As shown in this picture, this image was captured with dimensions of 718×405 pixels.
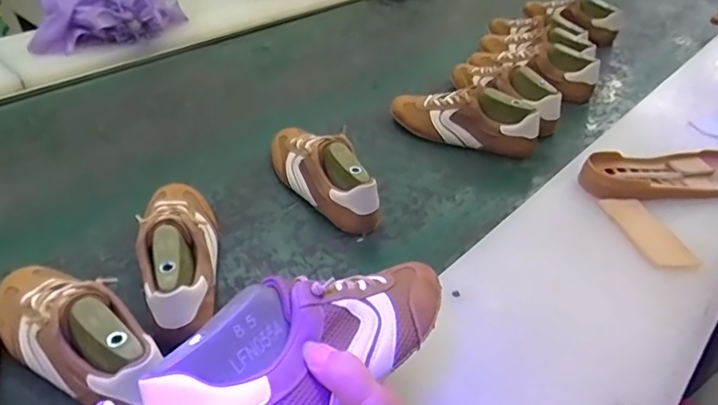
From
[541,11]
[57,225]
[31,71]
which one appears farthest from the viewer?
[541,11]

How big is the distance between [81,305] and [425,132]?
630 mm

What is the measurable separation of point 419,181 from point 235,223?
299 mm

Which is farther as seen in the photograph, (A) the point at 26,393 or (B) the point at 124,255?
(B) the point at 124,255

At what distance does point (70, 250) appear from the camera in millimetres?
663

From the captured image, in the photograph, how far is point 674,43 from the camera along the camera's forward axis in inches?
53.11

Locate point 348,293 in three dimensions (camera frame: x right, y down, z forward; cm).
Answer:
(-0.8, 6.7, 37.7)

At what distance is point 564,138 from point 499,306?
499mm

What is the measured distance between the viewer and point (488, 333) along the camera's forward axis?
1.657ft

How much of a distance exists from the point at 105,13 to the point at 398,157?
0.704 meters

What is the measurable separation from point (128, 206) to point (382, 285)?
0.477 m

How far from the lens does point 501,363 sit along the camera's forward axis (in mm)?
479

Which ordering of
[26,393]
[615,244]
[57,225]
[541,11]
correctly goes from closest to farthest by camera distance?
[26,393] < [615,244] < [57,225] < [541,11]

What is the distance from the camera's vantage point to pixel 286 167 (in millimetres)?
790

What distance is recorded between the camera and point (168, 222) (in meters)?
0.581

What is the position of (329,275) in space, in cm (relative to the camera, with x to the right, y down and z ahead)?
(-3.8, 9.3, 64.7)

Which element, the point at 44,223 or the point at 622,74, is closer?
the point at 44,223

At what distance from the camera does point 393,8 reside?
1570 mm

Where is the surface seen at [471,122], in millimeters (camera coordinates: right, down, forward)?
(194, -138, 870)

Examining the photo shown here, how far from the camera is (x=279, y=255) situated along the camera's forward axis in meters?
0.675

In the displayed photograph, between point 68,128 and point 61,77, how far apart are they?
170 mm

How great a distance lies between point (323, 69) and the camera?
128.7cm

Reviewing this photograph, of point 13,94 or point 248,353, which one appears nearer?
point 248,353
